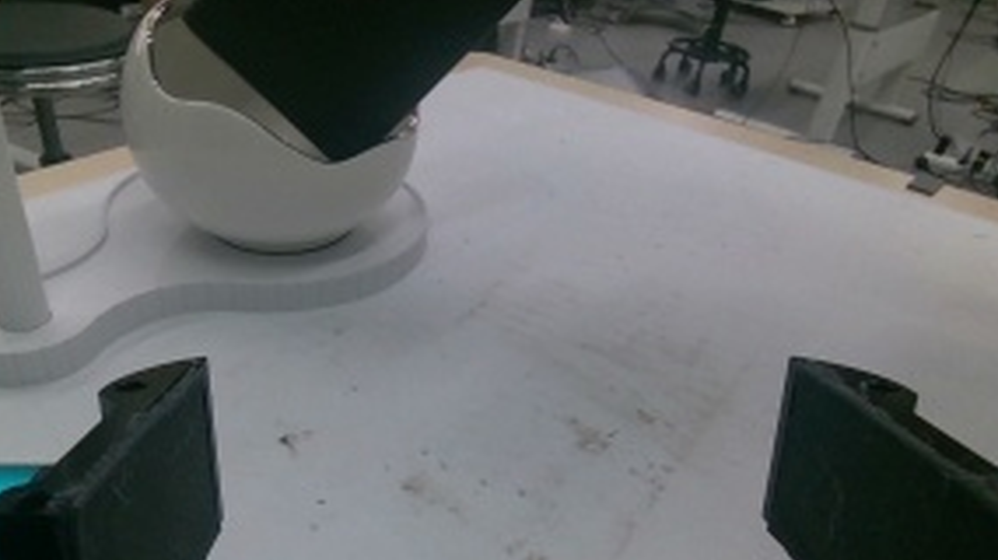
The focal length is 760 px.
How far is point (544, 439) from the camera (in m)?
0.300
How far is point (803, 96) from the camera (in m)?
3.152
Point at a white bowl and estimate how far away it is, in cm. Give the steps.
Pixel: (281, 201)
Endpoints: (126, 70), (372, 211)
Size in pixels = √((372 - 126)² + (211 - 70)²) = 284 px
Physical size ≈ 12.1 cm
Distance = focal length · physical size / size in pixels = 760 · 12.1 / 284 = 32.4 cm
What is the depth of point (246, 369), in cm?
32.0
